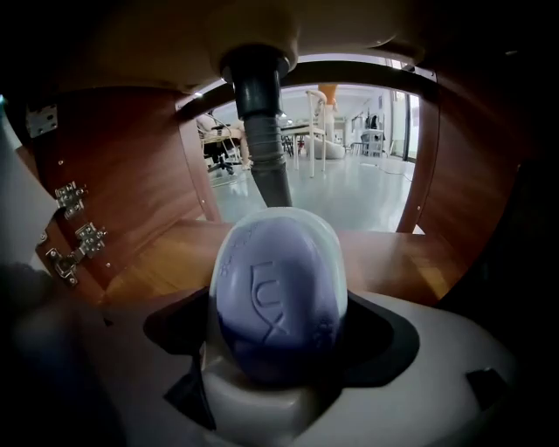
So how far away from us is point column 391, row 172 in this picture? Measure in inches. Roughly is fine.
=> Looking through the camera, point column 391, row 172 is about 47 in away.
How much distance separates the camera from point column 179, row 240? Measure in inches. Roughly is fine.
=> Measured from the camera, point column 179, row 240 is 9 in away.
Guess how far point column 308, row 128 is from the lens. Measure in inches. Roughly is fine.
=> The depth of point column 308, row 128 is 34 in.
Tell me if point column 212, row 135 is beyond 80 in from the camera.
=> no
Point column 166, row 185 is how far from the camera? Measure in inches. Roughly is fine.
=> From the lens, point column 166, row 185 is about 10 in away.
Need depth of point column 166, row 230 from the camera. Measure in inches. Roughly is fine.
=> The estimated depth of point column 166, row 230 from the camera is 10 in.
Quick one: depth of point column 159, row 237? Measure in inches. Roughly is fine.
=> The estimated depth of point column 159, row 237 from the camera is 10 in.
